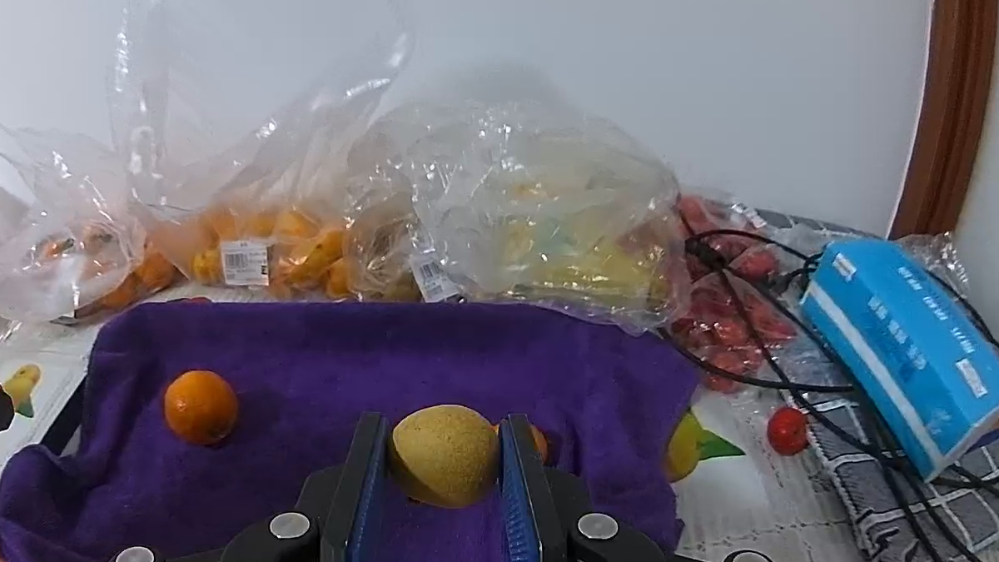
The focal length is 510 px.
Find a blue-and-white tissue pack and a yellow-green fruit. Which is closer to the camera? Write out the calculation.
Blue-and-white tissue pack: at (875, 335), depth: about 22.2 cm
Yellow-green fruit: at (444, 447), depth: about 10.8 cm
Compare the depths: 10.8 < 22.2
Closer to the camera: yellow-green fruit
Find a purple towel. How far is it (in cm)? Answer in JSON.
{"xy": [607, 395], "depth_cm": 24.5}
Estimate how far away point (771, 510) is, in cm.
20.5
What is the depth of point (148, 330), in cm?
33.1
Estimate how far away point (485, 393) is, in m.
0.29
